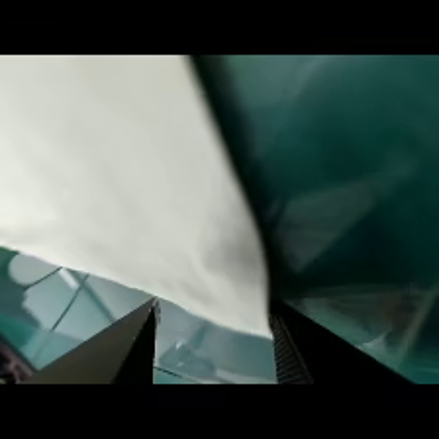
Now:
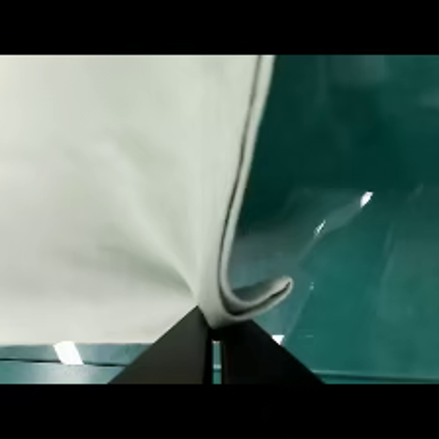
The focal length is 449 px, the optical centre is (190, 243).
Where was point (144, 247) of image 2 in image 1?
[195, 298]
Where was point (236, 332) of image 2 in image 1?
on the gripper
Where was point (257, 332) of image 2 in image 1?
on the gripper
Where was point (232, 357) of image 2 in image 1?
on the gripper
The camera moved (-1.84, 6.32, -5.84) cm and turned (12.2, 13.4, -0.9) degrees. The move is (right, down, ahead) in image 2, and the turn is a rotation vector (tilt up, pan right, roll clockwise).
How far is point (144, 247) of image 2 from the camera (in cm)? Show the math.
In image 1: (195, 298)
Lens distortion: small
With the camera's turn undone = (195, 298) rotated by (-12.2, -13.4, 0.9) degrees = (84, 402)
Disparity in y = 402 - 247 = 155 px
Pixels from centre = 402 - 243 = 159 px
Depth = (focal length * move down - pixels from centre * move ahead) / disparity = (449 * 6.32 - 159 * (-5.84)) / 155 = (2837.68 - (-928.56)) / 155 = 3766.24 / 155 = 24.3 cm
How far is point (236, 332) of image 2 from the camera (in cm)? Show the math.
In image 1: it moves with the camera, so can't triangulate
Depth ≈ 13.2 cm
